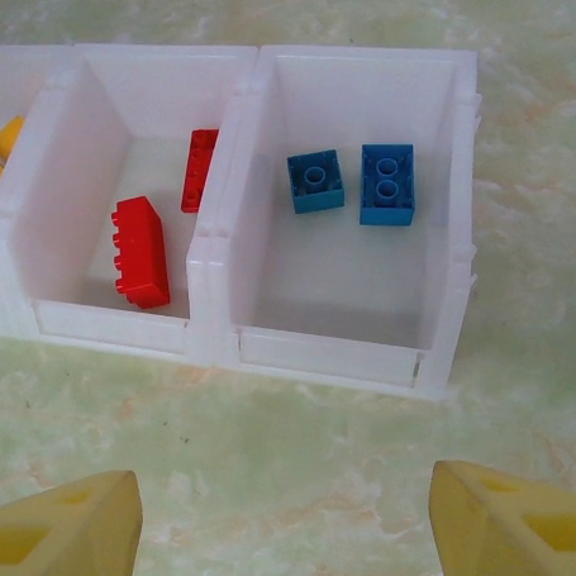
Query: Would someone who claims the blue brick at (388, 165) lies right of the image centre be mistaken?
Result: No.
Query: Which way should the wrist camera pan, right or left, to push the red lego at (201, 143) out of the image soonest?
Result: Right.
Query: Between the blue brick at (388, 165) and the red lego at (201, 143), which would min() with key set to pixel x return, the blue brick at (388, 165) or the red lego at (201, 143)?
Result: The red lego.
